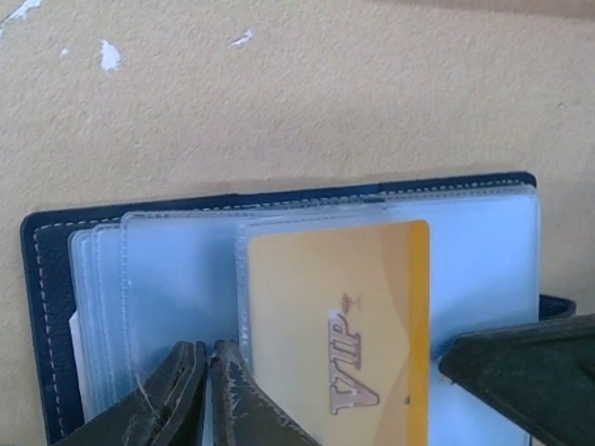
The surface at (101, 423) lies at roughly 8 cm from the camera.
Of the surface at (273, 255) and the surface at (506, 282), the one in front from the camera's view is the surface at (273, 255).
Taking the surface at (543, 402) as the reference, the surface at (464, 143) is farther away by 3 cm.
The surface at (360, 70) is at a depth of 17 cm.
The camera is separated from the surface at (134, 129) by 14 cm.
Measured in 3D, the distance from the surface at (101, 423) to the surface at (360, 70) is 13 cm.
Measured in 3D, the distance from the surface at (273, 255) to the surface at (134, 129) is 5 cm.
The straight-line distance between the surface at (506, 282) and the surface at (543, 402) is 4 cm.
